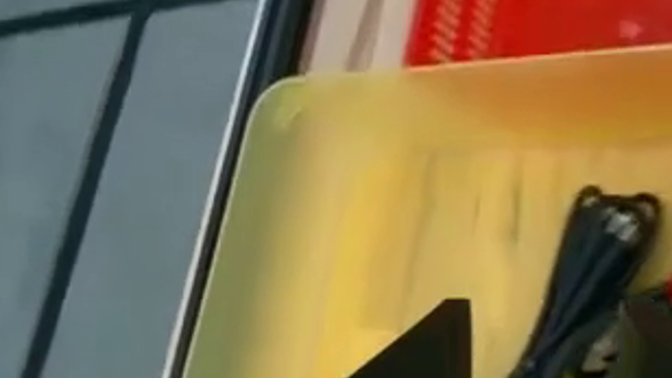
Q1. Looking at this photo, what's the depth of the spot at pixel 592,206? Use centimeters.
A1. 26.8 cm.

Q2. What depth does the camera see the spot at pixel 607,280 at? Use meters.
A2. 0.252 m.

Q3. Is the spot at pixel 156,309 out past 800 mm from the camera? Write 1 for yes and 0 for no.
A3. 1

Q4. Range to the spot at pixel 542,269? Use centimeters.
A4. 29.1 cm.

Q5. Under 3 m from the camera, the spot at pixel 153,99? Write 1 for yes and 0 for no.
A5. 1

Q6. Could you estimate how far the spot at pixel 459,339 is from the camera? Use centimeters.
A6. 8.9 cm.

